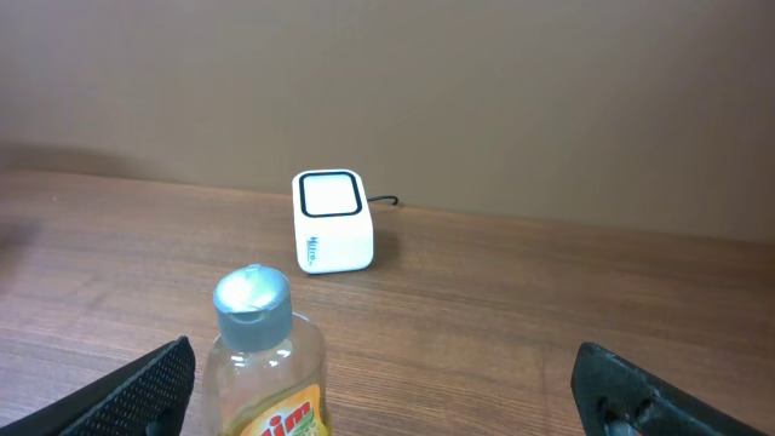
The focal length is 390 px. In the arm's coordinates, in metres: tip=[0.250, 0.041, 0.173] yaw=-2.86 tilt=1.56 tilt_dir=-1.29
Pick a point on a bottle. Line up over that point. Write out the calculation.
Bottle: pixel (264, 369)
Where the gripper would land: below the image
Offset right in the image ~ -0.050 m
Offset up in the image ~ 0.053 m
Image right, in the arm's axes = (cos(yaw), sin(yaw)) = (cos(-2.86), sin(-2.86)) = (-0.961, -0.278)
Image up, in the arm's axes = (-sin(yaw), cos(yaw)) = (0.278, -0.961)
Move = offset right * image right + offset up * image up = -0.050 * (-0.961, -0.278) + 0.053 * (0.278, -0.961) = (0.063, -0.037) m
Target = tip + move = (0.250, 0.041) + (0.063, -0.037) = (0.313, 0.004) m
Length of the move = sqrt(0.063**2 + (-0.037)**2) = 0.073 m
Lined up before the move (within 0.02 m)? 0.073 >= 0.02, so no
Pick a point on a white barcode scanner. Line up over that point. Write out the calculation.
White barcode scanner: pixel (332, 217)
Where the gripper would land: below the image
Offset right in the image ~ -0.059 m
Offset up in the image ~ 0.348 m
Image right, in the arm's axes = (cos(yaw), sin(yaw)) = (cos(-2.86), sin(-2.86)) = (-0.961, -0.278)
Image up, in the arm's axes = (-sin(yaw), cos(yaw)) = (0.278, -0.961)
Move = offset right * image right + offset up * image up = -0.059 * (-0.961, -0.278) + 0.348 * (0.278, -0.961) = (0.153, -0.318) m
Target = tip + move = (0.250, 0.041) + (0.153, -0.318) = (0.403, -0.277) m
Length of the move = sqrt(0.153**2 + (-0.318)**2) = 0.353 m
Lined up before the move (within 0.02 m)? 0.353 >= 0.02, so no
